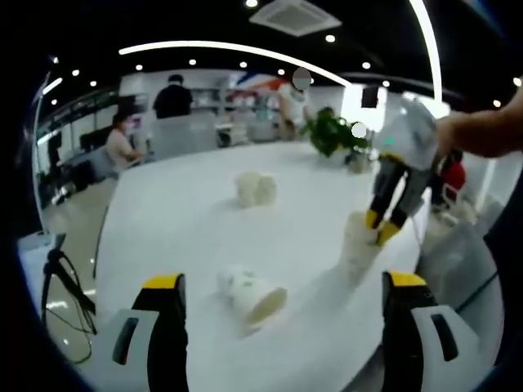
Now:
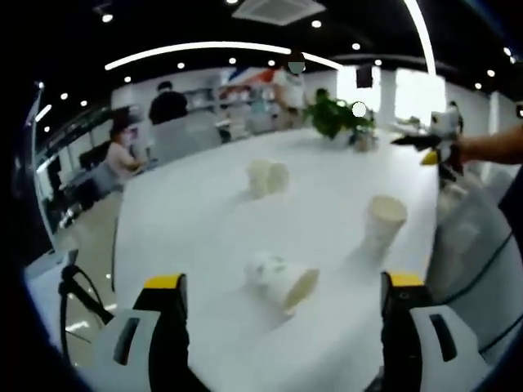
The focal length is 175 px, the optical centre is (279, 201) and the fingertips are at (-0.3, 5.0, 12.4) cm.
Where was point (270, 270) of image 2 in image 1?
[239, 284]
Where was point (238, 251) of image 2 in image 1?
[215, 258]
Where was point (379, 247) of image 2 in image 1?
[352, 271]
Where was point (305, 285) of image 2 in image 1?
[272, 302]
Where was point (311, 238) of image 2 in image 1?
[287, 255]
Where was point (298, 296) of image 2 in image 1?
[265, 311]
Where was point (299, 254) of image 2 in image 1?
[273, 270]
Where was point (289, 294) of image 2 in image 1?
[255, 310]
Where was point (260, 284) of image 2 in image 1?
[229, 295]
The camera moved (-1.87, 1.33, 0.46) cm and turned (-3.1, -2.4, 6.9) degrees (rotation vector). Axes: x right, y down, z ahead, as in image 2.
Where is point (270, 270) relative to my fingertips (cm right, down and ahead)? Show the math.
Match in image 1: (239, 284)
Lens distortion: too large to triangulate
Depth ≈ 20.9 cm
Right of the camera ≈ -1.1 cm
Down from the camera ≈ 8.8 cm
Offset = (right, down, depth) − fingertips = (-1.1, 8.8, 20.9) − (-0.3, 5.0, 12.4) = (-0.8, 3.8, 8.5) cm
Between the fingers? no
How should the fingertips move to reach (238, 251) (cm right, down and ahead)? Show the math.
Match in image 1: (215, 258)
Lens distortion: small
With the camera's turn undone = (215, 258) rotated by (3.1, 2.4, -6.9) degrees = (231, 254)
Shift in x = 231 − 238 = -7 px, too small to triangulate
Depth ≈ 31.6 cm
Right of the camera ≈ -7.8 cm
Down from the camera ≈ 9.5 cm
Offset = (right, down, depth) − fingertips = (-7.8, 9.5, 31.6) − (-0.3, 5.0, 12.4) = (-7.5, 4.5, 19.2) cm
Between the fingers? no
